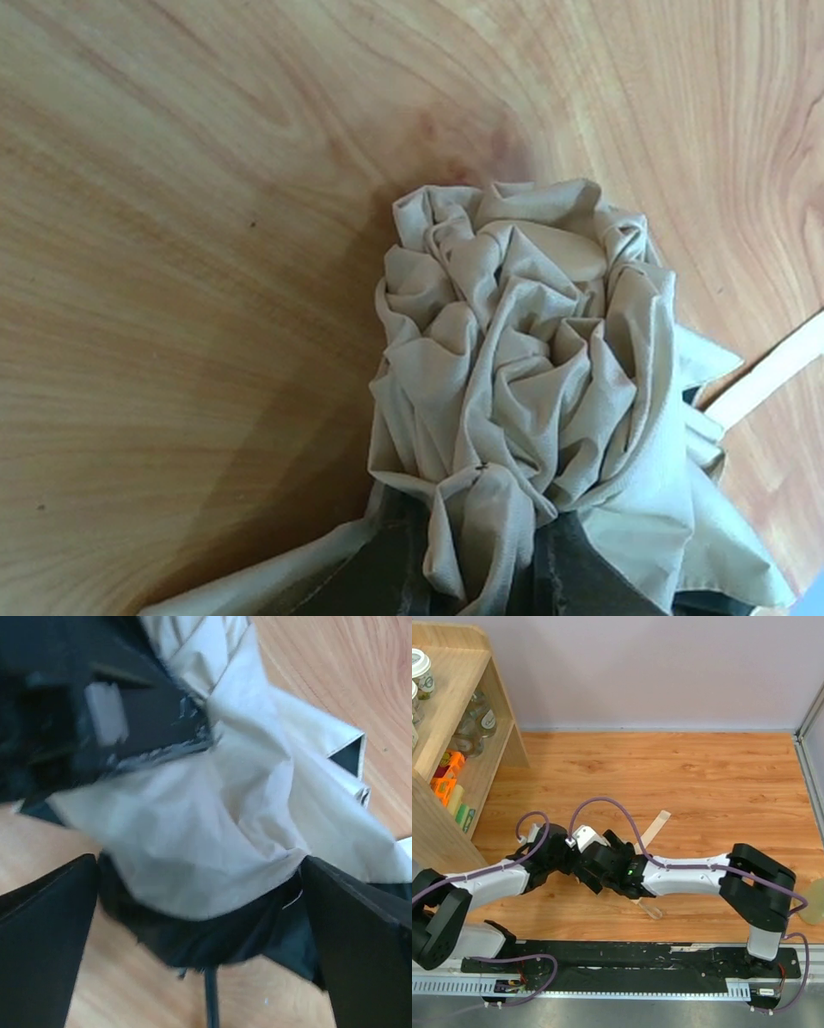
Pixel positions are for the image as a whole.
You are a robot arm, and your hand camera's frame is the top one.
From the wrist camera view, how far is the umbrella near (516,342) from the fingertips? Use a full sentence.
The gap between the jaw tips and the umbrella near (516,342) is about 4.3 cm.
